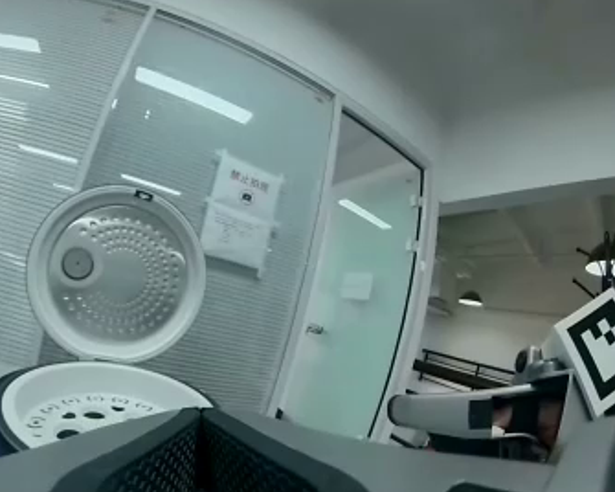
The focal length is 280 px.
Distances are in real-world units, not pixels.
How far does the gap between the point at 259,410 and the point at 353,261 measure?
1.47 m

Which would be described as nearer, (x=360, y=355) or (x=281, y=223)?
(x=281, y=223)

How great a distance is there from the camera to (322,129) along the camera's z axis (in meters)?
1.57

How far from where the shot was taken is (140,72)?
0.97m

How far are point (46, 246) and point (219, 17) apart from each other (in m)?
1.59

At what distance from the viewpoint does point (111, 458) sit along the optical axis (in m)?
0.05

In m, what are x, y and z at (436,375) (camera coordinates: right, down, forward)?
(0.947, 0.862, 1.912)

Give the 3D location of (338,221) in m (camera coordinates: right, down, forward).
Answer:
(0.277, -0.217, 2.572)

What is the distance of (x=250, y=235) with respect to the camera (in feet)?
4.04

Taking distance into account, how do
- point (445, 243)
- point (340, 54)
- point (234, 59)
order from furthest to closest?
point (445, 243) → point (340, 54) → point (234, 59)

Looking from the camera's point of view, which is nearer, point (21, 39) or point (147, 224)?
point (147, 224)

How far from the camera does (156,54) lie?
1030mm

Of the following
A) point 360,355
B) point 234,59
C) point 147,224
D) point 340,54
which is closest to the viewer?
point 147,224

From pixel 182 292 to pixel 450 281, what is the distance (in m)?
5.57

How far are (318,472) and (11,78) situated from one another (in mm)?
1490

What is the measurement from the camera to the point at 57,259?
0.27 metres

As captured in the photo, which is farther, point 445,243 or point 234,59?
point 445,243

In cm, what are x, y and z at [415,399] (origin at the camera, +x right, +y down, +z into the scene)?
(8.5, 10.6, 19.4)

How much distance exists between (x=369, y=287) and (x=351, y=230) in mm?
531

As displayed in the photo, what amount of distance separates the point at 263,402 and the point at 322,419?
1096 mm

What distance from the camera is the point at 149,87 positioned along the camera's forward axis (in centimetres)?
99.7

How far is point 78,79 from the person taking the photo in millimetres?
803

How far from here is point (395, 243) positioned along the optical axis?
218.4 cm
